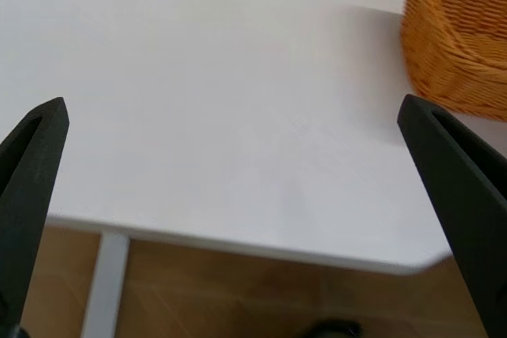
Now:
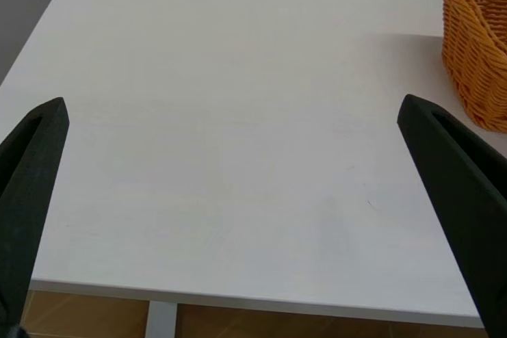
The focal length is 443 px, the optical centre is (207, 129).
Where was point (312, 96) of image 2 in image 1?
[276, 59]
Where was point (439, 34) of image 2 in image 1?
[398, 11]
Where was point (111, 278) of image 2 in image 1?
[78, 211]
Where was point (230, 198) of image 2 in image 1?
[192, 147]
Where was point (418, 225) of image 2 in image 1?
[357, 184]
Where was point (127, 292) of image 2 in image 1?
[92, 225]
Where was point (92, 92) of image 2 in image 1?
[65, 34]
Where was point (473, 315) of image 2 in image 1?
[392, 262]
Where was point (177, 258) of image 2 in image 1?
[140, 197]
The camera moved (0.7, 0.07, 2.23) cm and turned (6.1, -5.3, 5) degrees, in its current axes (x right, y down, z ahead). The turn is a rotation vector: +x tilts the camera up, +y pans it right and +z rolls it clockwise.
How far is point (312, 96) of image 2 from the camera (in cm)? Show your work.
Match in image 1: (276, 59)
Lens distortion: small
Without the rotation = (276, 59) rotated by (-6.1, 5.3, -5) degrees = (313, 98)
Disparity in y = 98 - 96 = 2 px, too small to triangulate
Estimated depth ≈ 41.9 cm
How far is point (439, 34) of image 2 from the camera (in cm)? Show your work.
Match in image 1: (398, 11)
Lens distortion: small
Without the rotation = (398, 11) rotated by (-6.1, 5.3, -5) degrees = (434, 38)
Disparity in x = 434 - 439 = -5 px, too small to triangulate
Estimated depth ≈ 50.6 cm
